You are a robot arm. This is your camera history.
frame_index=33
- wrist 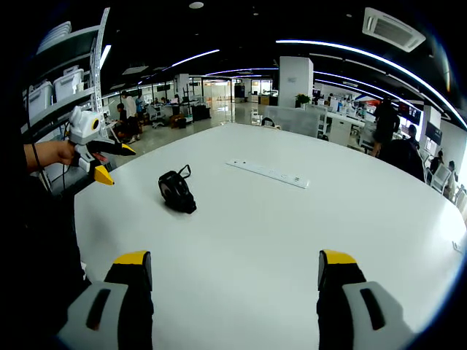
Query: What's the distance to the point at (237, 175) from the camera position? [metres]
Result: 0.50
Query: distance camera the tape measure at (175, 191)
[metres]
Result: 0.33
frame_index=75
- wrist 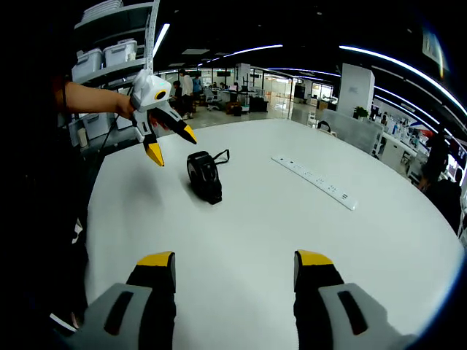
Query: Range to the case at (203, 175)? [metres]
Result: 0.29
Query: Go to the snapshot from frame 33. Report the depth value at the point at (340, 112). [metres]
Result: 3.91
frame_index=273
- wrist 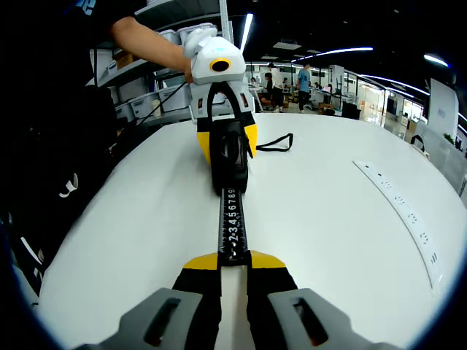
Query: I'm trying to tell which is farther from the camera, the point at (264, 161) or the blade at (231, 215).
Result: point at (264, 161)
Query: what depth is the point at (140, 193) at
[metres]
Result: 0.22
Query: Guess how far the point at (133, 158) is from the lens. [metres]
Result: 0.34
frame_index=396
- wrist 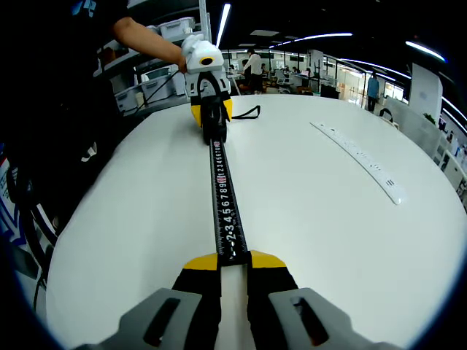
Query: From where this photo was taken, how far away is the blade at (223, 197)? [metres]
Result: 0.16
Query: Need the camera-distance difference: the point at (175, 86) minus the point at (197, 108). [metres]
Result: 0.84
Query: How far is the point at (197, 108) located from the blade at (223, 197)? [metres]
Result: 0.22
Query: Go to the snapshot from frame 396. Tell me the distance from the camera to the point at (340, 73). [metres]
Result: 3.62
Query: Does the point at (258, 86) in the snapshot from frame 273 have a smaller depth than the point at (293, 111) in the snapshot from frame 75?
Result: Yep
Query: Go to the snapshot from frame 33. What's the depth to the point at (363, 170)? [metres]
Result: 0.52
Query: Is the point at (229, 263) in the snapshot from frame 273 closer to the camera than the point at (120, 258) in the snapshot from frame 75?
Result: Yep
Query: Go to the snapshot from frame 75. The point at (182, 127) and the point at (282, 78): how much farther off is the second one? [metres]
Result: 4.62
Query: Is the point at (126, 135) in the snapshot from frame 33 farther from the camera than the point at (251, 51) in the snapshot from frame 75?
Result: Nope
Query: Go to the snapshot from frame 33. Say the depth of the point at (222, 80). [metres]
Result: 5.13
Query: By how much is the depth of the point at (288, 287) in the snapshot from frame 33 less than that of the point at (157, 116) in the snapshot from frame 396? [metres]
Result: 0.36
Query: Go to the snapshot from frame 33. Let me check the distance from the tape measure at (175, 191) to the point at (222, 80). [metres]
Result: 6.21
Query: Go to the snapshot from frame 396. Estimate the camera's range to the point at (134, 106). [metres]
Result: 1.16
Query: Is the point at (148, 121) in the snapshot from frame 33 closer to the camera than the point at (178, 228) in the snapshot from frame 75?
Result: Nope
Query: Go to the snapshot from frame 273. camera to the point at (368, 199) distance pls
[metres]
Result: 0.16
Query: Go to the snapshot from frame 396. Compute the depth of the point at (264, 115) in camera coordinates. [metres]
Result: 0.41
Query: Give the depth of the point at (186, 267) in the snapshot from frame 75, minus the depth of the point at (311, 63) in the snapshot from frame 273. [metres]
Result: -3.97
